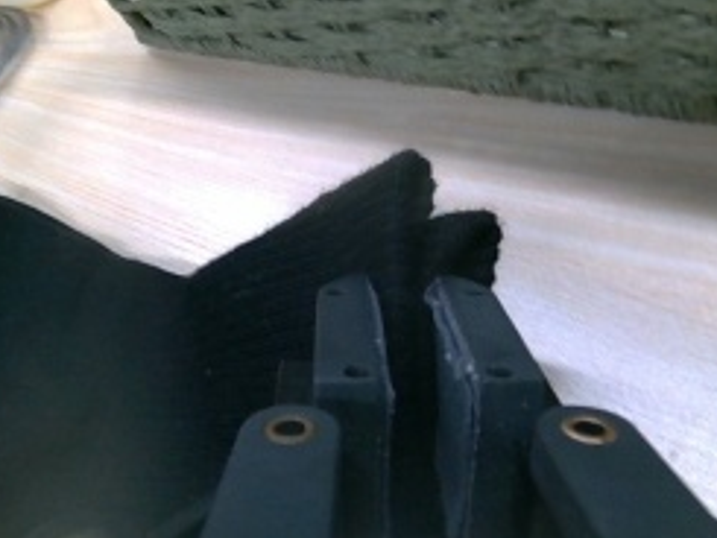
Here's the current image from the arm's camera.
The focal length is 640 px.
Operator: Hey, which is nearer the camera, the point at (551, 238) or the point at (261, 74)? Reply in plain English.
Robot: From the camera's viewpoint, the closer of the point at (551, 238) and the point at (261, 74) is the point at (551, 238).
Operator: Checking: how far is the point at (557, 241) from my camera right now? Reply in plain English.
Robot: The depth of the point at (557, 241) is 0.150 meters.
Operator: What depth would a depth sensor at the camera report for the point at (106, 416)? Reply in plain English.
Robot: The range from the camera to the point at (106, 416) is 0.170 meters.
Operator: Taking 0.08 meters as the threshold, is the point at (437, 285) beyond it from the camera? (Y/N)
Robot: Y.
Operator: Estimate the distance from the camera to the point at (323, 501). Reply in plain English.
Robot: As far as I can tell, the point at (323, 501) is 0.059 meters from the camera.
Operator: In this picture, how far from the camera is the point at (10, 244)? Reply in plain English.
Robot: The distance between the lens and the point at (10, 244) is 0.220 meters.
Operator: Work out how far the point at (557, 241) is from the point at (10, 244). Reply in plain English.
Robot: The real-world distance between the point at (557, 241) and the point at (10, 244) is approximately 0.183 meters.
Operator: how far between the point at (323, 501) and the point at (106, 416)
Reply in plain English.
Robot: The Euclidean distance from the point at (323, 501) to the point at (106, 416) measures 0.130 meters.
